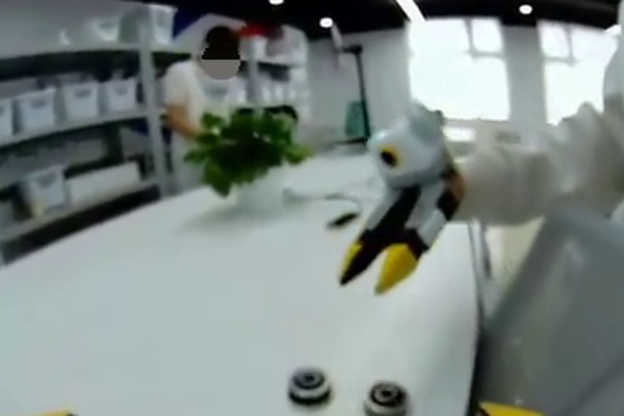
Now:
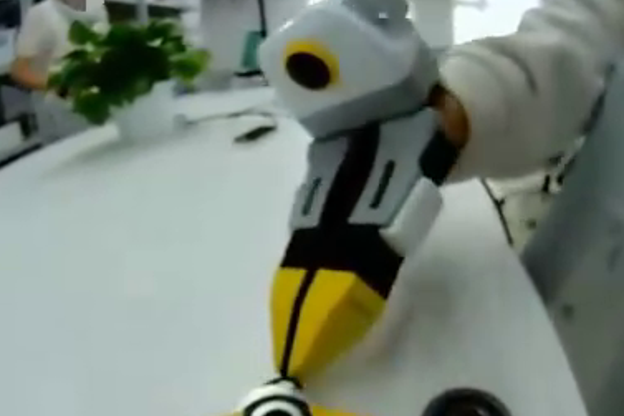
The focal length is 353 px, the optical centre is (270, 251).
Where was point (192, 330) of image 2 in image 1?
[283, 346]
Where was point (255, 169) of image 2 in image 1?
[336, 253]
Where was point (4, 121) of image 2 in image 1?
[122, 159]
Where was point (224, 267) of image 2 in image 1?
[304, 318]
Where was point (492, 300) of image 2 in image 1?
[440, 351]
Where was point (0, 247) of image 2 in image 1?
[157, 285]
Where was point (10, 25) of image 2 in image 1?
[130, 74]
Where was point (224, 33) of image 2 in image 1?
[330, 90]
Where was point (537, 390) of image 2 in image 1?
[439, 396]
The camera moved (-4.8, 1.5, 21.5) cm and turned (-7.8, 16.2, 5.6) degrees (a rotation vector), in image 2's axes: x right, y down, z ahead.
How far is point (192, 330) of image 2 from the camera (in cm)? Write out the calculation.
Match in image 1: (283, 346)
Lens distortion: small
Without the rotation = (283, 346) rotated by (7.8, -16.2, -5.6) degrees = (189, 301)
Parallax in y = 301 - 330 = -29 px
Pixels from centre = 301 - 251 = 50 px
Depth = (focal length × move down - pixels from centre × move ahead) / parallax = (353 × 1.5 - 50 × 21.5) / (-29) = (529.5 - 1075) / (-29) = -545.5 / (-29) = 18.8 cm
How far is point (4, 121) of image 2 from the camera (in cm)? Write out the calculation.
Match in image 1: (122, 159)
Lens distortion: too large to triangulate
Depth by eye ≈ 205.7 cm
